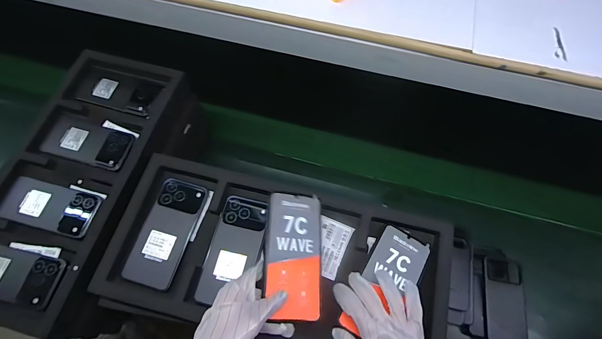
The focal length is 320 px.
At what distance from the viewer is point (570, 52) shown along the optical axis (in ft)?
1.90

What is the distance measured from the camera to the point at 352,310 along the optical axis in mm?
407

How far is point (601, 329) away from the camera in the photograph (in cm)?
89.3

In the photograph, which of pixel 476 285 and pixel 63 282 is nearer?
pixel 63 282

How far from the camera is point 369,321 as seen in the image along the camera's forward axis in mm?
393

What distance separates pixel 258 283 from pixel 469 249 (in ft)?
1.54

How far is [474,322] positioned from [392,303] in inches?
13.48

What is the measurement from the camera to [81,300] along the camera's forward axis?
19.46 inches

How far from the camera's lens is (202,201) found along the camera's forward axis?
1.691 feet

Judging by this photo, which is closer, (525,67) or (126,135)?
(525,67)

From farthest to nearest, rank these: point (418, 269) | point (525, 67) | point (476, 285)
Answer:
point (476, 285) > point (418, 269) > point (525, 67)

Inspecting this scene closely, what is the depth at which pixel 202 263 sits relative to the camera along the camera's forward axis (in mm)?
478

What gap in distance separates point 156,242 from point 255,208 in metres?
0.15

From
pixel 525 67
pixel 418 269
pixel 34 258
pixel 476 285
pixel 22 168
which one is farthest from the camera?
pixel 476 285

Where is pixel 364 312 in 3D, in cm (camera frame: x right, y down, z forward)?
(7.9, 17.7, 40.2)

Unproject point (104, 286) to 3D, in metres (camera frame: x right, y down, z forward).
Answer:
(-0.277, 0.165, 0.456)

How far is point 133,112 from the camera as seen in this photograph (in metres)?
0.62

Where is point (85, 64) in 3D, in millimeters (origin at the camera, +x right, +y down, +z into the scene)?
(-434, -211, 650)

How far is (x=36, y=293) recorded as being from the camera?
0.48 m

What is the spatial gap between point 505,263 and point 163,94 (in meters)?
0.79

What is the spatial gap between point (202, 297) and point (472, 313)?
512 millimetres

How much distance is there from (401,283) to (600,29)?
0.55 m

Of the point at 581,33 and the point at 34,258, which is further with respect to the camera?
the point at 581,33
